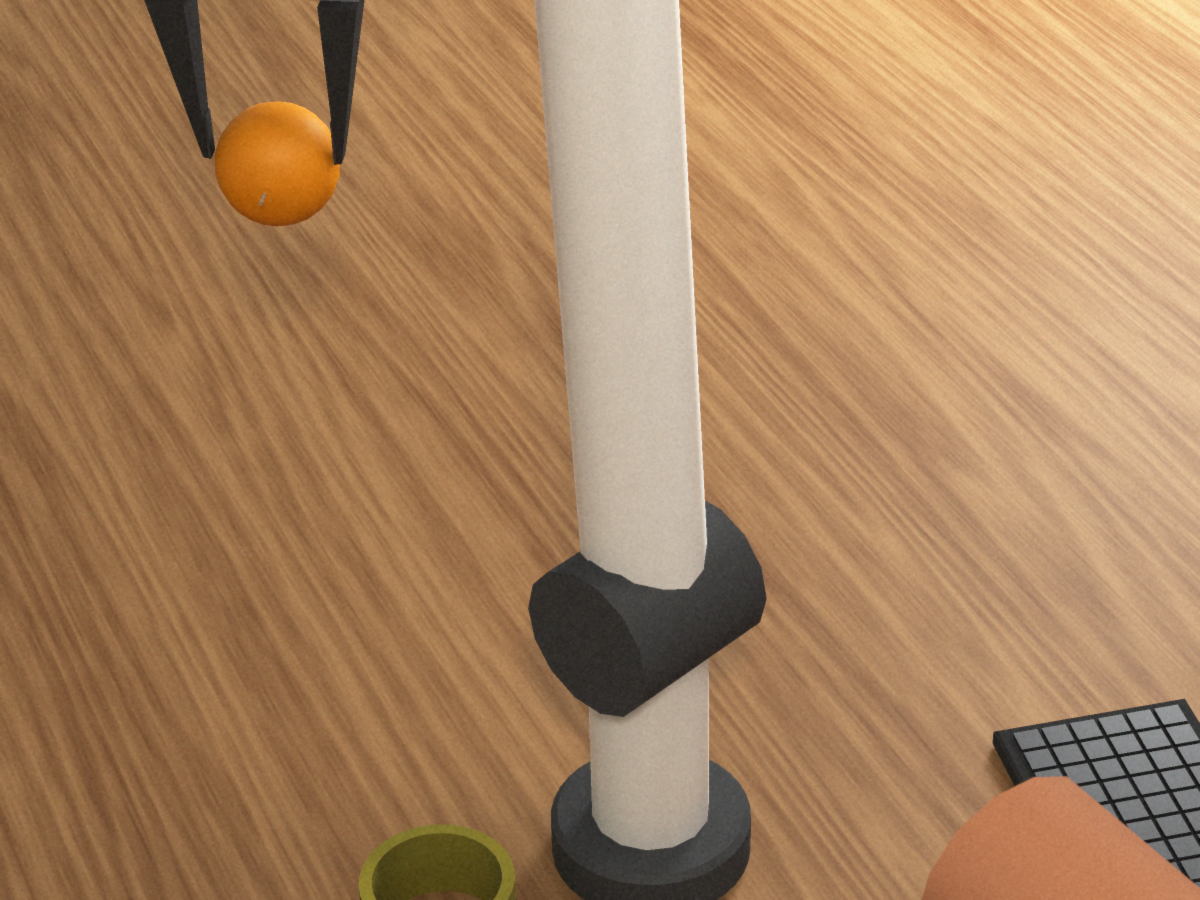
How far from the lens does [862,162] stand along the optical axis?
7.675ft

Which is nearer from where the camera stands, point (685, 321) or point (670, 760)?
point (685, 321)

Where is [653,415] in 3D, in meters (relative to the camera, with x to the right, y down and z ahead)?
(0.028, -0.018, 1.431)

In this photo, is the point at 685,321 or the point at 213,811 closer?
the point at 685,321

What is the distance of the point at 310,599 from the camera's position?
1.862 meters

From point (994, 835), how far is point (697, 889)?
81.1 centimetres

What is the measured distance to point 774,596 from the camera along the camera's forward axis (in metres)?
1.854

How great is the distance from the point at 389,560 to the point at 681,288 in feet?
1.805

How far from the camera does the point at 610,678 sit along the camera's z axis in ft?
4.953

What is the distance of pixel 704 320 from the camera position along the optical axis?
2.140m

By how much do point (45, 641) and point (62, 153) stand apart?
68.4 cm

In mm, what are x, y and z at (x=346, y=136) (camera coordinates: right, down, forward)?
(-151, -186, 1604)

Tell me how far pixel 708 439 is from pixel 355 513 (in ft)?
0.887

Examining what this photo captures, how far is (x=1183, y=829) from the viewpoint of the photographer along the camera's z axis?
5.364 feet

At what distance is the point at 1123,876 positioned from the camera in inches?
30.79

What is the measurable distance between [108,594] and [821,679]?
49.8 centimetres

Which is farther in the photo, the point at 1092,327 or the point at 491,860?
the point at 1092,327

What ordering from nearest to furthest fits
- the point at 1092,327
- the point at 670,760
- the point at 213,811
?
the point at 670,760 < the point at 213,811 < the point at 1092,327

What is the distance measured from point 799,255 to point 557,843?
74.1cm

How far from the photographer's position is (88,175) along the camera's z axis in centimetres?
235.1

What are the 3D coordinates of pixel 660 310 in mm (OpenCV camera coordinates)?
(31, -72, 1401)

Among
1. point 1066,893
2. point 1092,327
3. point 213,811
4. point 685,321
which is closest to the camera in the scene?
point 1066,893

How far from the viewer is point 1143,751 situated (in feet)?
5.567
